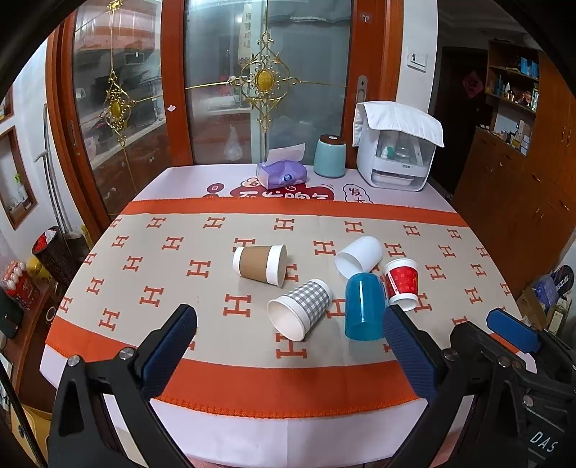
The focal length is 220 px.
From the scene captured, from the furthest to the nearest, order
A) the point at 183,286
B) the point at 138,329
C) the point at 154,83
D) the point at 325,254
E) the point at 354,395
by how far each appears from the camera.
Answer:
the point at 154,83, the point at 325,254, the point at 183,286, the point at 138,329, the point at 354,395

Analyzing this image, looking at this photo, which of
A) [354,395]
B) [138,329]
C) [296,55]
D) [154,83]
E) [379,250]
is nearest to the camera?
[354,395]

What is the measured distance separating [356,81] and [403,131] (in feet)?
0.912

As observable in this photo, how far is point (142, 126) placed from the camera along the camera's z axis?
0.729m

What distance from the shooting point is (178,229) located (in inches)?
19.97

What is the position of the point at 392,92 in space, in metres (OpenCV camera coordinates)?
(0.395, -0.567, 0.610)

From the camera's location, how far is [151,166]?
899mm

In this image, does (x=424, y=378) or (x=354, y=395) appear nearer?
(x=424, y=378)

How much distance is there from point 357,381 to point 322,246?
29.1 centimetres

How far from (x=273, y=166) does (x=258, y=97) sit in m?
0.308

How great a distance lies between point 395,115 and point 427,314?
0.566 metres

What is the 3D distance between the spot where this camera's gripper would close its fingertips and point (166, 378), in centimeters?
8.1

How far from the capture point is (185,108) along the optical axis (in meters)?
0.662

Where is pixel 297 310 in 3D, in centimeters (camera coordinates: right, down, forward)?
(1.4, 8.8, 28.9)

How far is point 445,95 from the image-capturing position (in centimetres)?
191.8

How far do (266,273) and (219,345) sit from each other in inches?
5.56

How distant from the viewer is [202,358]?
28.8 centimetres

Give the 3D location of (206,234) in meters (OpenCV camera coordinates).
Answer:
(-0.189, -0.024, 0.498)

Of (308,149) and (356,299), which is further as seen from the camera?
(308,149)

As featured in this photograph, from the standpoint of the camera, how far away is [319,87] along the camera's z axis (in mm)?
652

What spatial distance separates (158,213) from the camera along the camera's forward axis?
55.6cm

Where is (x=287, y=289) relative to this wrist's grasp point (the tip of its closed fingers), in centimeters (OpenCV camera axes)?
(0.2, 4.6, 26.4)

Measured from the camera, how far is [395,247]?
49.0cm

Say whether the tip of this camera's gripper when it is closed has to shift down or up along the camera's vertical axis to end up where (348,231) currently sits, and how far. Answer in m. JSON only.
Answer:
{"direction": "up", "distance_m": 0.066}

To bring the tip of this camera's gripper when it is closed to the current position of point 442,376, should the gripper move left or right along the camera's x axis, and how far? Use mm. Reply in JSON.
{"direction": "right", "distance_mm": 58}

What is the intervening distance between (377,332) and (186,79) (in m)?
0.962

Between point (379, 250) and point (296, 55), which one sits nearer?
point (379, 250)
